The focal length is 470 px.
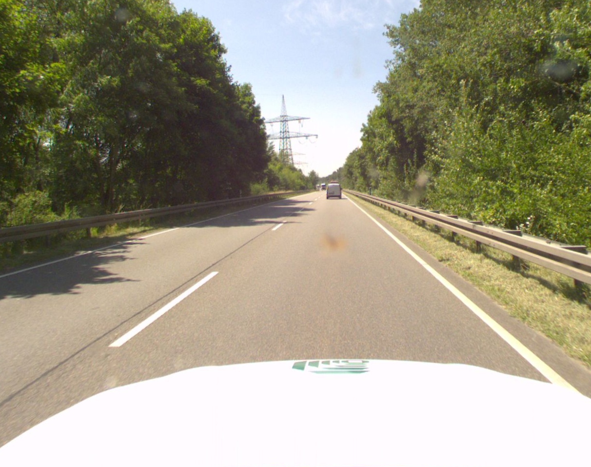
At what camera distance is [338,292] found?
6869 millimetres

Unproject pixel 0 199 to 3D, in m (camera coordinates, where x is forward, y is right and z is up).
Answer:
(14.75, -8.80, 1.06)

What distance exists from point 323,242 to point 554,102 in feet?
33.3

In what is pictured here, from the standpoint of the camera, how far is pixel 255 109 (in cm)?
4765

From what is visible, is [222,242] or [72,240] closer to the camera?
[222,242]

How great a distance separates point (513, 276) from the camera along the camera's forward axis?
6.99 m

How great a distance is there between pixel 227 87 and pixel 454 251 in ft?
79.6

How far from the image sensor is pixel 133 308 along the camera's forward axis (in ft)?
20.7

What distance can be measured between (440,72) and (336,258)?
40.0 ft

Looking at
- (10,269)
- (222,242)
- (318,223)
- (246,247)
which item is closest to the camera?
(10,269)

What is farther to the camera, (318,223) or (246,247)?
(318,223)

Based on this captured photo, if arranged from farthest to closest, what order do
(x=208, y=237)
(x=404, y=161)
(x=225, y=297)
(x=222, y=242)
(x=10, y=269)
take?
1. (x=404, y=161)
2. (x=208, y=237)
3. (x=222, y=242)
4. (x=10, y=269)
5. (x=225, y=297)

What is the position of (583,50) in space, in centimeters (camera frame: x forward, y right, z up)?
(984, 647, 403)

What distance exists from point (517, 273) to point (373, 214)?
16.8m

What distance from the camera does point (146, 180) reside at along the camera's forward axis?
81.3 feet

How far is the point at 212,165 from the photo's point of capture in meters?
36.7

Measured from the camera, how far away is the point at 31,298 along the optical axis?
704cm

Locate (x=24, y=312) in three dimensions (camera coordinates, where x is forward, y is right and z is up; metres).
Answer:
(6.29, -3.37, -0.95)

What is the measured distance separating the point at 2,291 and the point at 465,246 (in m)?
8.60

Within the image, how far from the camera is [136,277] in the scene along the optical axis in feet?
27.9

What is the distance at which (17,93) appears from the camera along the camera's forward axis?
559 inches

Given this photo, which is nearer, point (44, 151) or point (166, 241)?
point (166, 241)

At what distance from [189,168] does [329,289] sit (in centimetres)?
2784
